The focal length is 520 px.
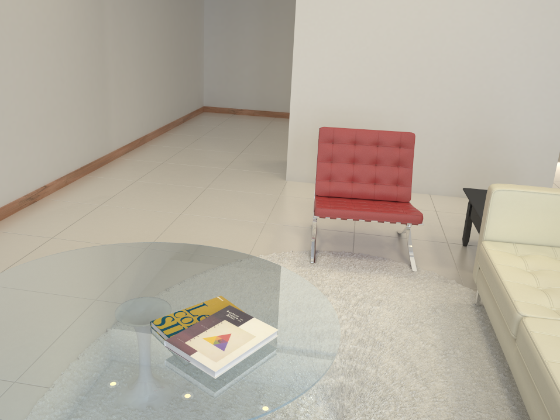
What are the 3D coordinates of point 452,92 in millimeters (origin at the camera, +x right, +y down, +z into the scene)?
(1572, -1069, 4671)

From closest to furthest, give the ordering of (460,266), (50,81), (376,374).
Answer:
(376,374)
(460,266)
(50,81)

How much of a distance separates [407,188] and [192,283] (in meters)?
1.99

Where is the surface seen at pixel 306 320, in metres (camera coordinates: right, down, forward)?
(0.10, 0.44, 2.10)

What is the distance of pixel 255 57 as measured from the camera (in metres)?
8.21

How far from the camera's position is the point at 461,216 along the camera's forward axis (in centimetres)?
449

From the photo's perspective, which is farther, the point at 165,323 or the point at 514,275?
the point at 514,275

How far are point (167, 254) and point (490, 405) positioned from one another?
5.29 feet

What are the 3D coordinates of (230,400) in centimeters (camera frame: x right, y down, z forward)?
(-16, 59, 166)

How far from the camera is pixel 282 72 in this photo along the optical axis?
8.22 m

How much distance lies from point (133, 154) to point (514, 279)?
4502mm

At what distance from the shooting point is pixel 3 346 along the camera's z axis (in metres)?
1.84

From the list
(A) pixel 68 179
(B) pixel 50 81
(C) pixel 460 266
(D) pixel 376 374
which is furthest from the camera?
(A) pixel 68 179

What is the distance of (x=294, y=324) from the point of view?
2066 millimetres

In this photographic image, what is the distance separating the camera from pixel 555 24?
4350 millimetres

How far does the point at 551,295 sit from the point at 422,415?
782 mm

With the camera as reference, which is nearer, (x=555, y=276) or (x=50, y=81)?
(x=555, y=276)

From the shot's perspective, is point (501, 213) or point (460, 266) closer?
point (501, 213)

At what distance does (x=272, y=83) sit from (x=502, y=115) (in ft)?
14.4

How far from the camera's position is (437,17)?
4.47 m

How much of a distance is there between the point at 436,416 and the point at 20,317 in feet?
5.61

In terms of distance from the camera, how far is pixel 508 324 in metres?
2.28

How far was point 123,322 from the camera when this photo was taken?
2.02m
